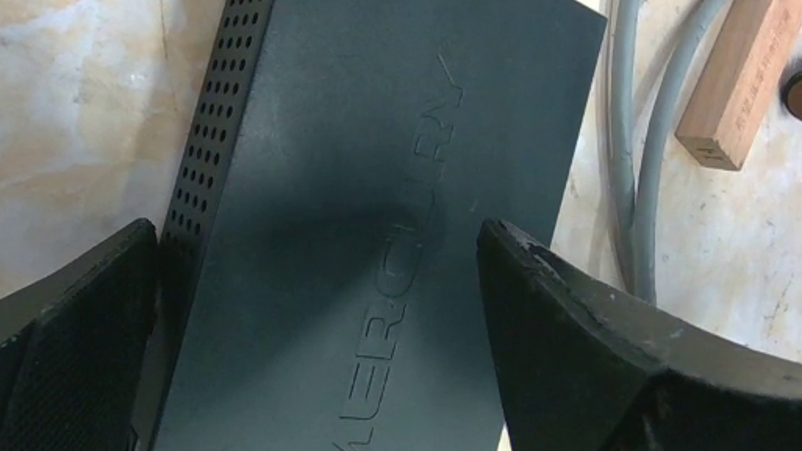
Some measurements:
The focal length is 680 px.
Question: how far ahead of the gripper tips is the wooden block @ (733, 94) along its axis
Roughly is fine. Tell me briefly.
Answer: Around 4 inches to go.

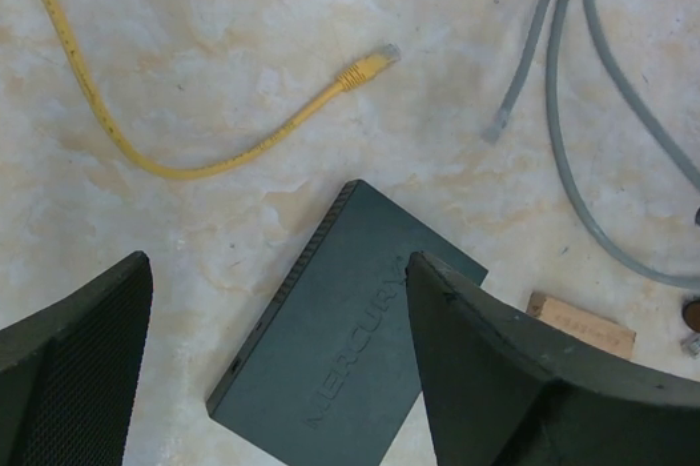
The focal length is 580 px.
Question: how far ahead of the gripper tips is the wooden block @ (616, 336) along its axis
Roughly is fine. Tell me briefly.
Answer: Around 4 inches to go.

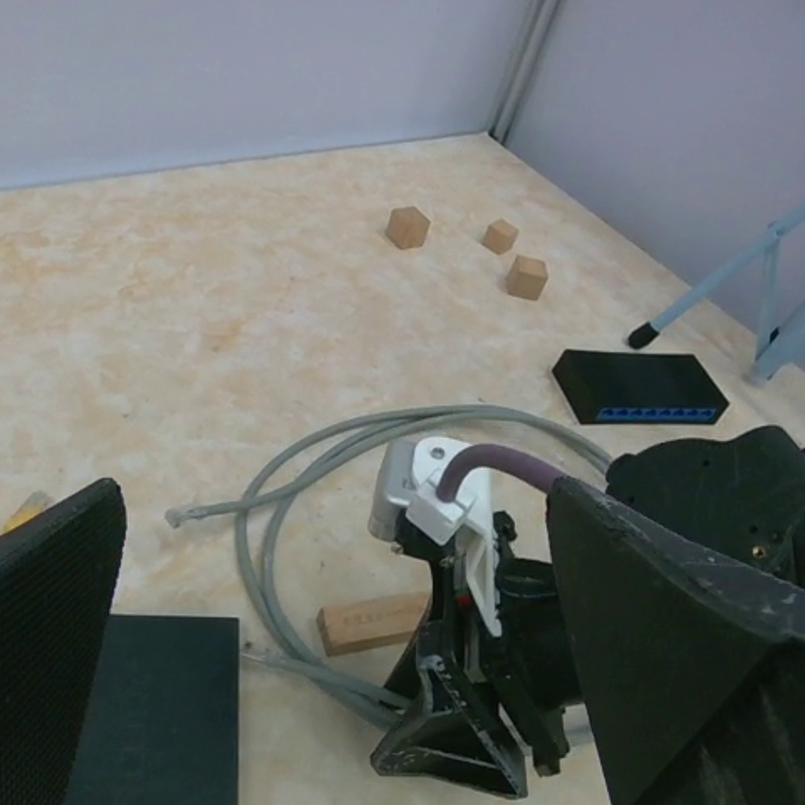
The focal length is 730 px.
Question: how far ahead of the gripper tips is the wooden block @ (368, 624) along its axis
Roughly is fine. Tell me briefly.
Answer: Around 4 inches to go.

